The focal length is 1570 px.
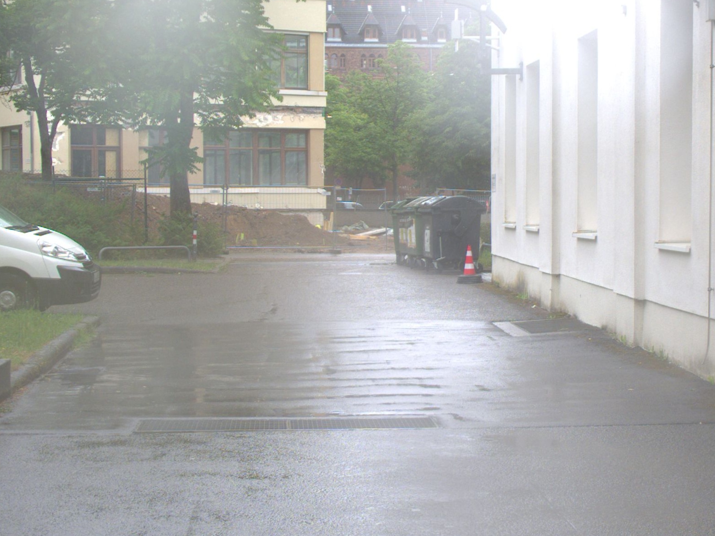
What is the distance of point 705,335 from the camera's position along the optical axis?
13.1 metres

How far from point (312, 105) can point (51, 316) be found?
51.0m

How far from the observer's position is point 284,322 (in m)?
19.3

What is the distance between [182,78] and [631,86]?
2308 cm

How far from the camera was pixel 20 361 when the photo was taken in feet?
45.6

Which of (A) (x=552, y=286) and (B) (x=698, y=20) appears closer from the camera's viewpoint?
(B) (x=698, y=20)

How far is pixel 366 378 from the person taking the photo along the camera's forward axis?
13.7 m

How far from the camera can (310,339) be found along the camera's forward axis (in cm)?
1711

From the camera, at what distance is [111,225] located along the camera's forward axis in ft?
117

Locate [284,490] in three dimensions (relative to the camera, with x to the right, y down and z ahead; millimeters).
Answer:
(-387, 1171, 8312)

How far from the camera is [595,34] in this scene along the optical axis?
58.8ft

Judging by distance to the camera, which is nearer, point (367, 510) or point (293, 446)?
point (367, 510)

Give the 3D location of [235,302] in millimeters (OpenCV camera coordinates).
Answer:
(-1720, 485, 22176)

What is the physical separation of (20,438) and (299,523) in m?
3.41

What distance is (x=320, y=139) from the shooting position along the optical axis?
68684mm

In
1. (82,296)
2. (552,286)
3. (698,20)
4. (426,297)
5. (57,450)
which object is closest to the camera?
(57,450)

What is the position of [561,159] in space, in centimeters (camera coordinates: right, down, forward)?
(256, -135, 1960)

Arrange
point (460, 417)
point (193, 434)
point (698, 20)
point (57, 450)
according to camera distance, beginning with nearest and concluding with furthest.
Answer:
point (57, 450), point (193, 434), point (460, 417), point (698, 20)

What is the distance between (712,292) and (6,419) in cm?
577

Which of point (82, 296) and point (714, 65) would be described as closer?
point (714, 65)

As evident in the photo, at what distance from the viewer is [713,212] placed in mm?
12877

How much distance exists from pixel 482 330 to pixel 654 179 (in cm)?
344

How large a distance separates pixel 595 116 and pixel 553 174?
208 cm
